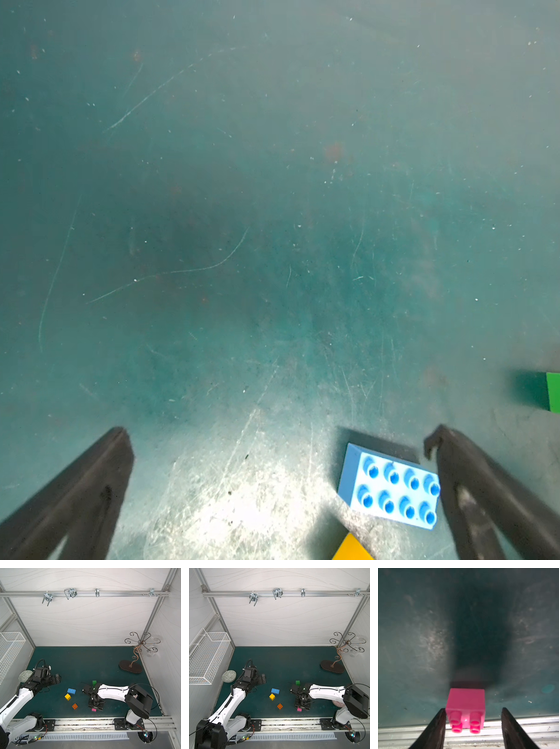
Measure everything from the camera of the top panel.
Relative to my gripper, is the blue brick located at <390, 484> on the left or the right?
Right.
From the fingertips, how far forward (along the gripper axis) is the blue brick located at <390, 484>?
59 mm.
